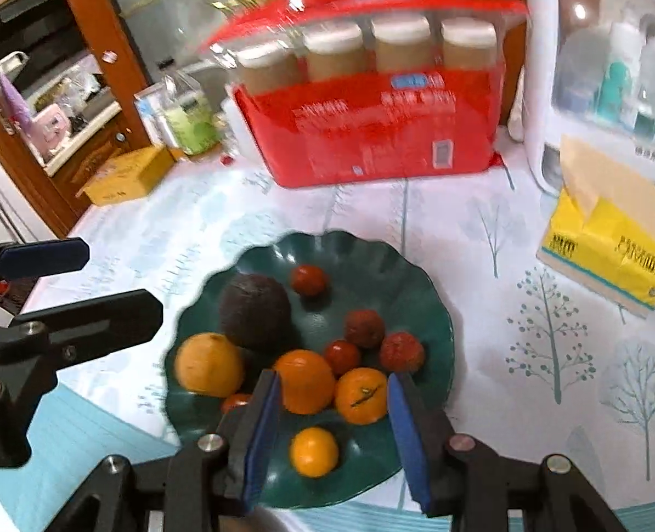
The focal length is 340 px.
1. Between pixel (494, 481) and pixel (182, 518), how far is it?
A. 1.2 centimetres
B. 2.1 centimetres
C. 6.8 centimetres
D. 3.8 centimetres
C
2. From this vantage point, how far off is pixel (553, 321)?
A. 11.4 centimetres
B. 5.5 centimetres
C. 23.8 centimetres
C
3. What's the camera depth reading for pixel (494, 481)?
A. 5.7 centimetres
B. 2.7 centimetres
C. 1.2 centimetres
A
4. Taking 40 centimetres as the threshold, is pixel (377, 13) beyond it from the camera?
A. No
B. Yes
A
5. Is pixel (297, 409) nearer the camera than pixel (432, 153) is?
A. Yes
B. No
A
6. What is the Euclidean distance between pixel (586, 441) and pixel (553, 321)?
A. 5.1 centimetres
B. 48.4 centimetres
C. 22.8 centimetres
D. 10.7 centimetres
D
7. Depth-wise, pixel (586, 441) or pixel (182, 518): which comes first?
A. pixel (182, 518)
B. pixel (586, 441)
A
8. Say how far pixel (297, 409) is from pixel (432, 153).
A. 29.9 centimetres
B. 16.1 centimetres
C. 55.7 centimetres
A
